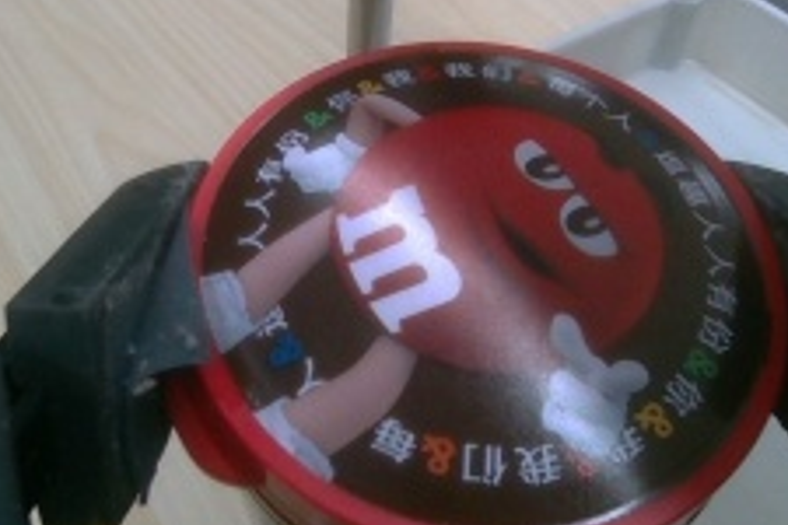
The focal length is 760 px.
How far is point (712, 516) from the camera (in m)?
0.233
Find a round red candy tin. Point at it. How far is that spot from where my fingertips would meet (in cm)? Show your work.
Where the fingertips would meet: pixel (451, 201), depth ≈ 11.2 cm
Round red candy tin: pixel (481, 393), depth ≈ 7.2 cm
Ahead = object depth - fingertip depth = 7.2 - 11.2 = -4.0 cm
Right of the fingertips ≈ 0.0 cm
Down from the fingertips ≈ 1.6 cm
Distance = √(ahead² + right² + down²) = √((-4.0)² + 0.0² + 1.6²) = 4.3 cm
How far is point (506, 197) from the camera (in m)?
0.085
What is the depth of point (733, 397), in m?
0.074
